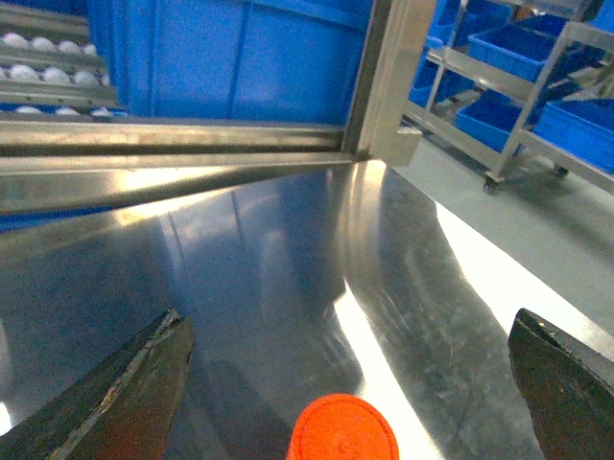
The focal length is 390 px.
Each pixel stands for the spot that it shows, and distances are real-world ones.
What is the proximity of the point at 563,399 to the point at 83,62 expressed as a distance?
0.744 meters

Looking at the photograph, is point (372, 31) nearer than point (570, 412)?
No

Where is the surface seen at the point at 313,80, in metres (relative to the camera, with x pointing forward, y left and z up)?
(0.547, 0.001, 0.225)

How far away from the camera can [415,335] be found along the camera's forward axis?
34.0cm

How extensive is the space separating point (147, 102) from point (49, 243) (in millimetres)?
204

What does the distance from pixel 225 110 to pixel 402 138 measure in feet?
0.958

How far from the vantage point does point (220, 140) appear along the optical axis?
49.5 centimetres

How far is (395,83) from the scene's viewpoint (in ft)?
1.700

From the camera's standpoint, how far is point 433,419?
0.278 m

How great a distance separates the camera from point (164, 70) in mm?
448

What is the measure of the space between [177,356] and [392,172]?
1.744 ft

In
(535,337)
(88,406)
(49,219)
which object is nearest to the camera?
(88,406)

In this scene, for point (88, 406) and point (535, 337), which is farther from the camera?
point (535, 337)

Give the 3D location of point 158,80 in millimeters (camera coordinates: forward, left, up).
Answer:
(452, 182, 186)

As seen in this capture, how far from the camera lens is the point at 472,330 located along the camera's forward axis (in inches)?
14.00

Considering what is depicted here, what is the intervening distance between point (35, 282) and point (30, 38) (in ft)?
1.890

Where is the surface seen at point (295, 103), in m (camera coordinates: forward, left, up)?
(0.561, 0.026, 0.198)

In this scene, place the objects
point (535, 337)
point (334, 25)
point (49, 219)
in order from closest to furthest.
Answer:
point (535, 337)
point (49, 219)
point (334, 25)

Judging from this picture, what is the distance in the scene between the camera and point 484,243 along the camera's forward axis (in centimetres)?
47.3

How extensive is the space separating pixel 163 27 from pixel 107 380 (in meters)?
0.453

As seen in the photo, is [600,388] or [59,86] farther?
[59,86]

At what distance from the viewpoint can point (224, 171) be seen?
1.614 feet

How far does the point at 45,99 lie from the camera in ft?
1.621
